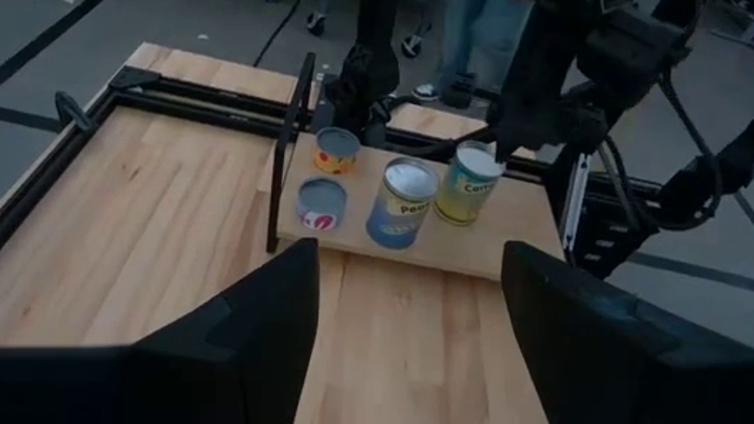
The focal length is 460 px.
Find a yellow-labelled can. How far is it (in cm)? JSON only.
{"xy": [469, 187], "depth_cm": 60.2}
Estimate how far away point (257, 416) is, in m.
0.07
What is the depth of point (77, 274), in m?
0.52
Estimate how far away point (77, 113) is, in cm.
64.8
